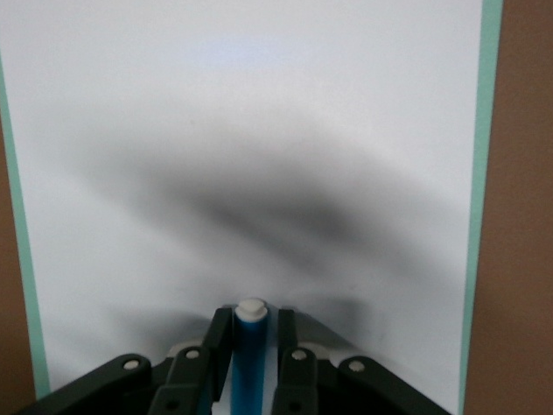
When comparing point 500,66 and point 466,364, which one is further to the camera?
point 466,364

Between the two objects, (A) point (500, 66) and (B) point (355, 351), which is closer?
(A) point (500, 66)

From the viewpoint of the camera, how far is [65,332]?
0.173 m

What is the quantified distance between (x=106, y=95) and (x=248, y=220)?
8.6 cm

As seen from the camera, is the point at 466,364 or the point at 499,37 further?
the point at 466,364

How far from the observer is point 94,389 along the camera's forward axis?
0.327ft

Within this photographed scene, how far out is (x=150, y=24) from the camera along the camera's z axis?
147 mm

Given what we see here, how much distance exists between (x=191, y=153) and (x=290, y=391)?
0.106 metres

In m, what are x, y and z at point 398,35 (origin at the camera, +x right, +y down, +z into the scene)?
(0.052, -0.073, 0.142)

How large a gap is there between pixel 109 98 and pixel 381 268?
0.147 metres

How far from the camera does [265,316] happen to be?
154mm

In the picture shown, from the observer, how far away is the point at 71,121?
0.511 feet

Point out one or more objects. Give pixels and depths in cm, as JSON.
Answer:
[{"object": "blue marker", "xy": [248, 346], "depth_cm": 15.2}]

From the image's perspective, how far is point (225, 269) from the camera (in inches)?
6.37

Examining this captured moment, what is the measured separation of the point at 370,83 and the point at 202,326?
0.138 m

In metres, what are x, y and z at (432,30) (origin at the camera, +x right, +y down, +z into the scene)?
(0.066, -0.075, 0.141)

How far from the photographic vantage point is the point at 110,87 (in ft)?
0.500

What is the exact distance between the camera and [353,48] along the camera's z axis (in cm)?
14.4
